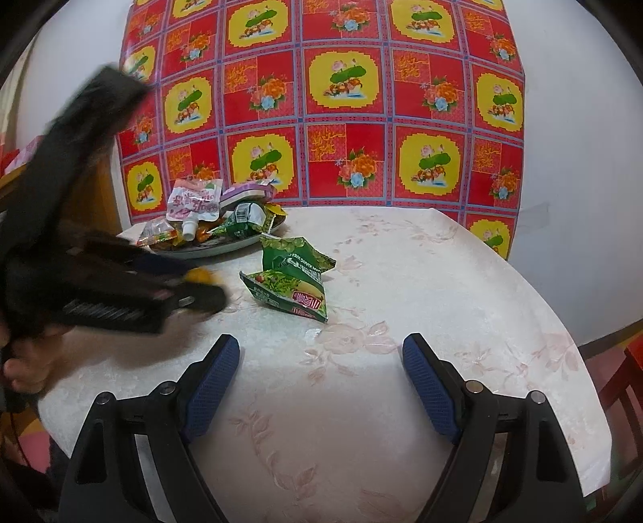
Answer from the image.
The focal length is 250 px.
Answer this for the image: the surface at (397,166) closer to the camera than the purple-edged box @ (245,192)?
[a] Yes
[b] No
b

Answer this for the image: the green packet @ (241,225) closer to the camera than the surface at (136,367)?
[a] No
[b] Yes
a

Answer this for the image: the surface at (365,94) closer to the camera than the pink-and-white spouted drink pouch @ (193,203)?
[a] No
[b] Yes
a

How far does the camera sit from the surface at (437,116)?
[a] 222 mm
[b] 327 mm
b

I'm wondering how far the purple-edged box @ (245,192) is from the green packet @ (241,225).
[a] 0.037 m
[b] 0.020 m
a

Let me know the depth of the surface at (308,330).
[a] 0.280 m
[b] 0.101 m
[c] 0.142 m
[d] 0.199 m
c

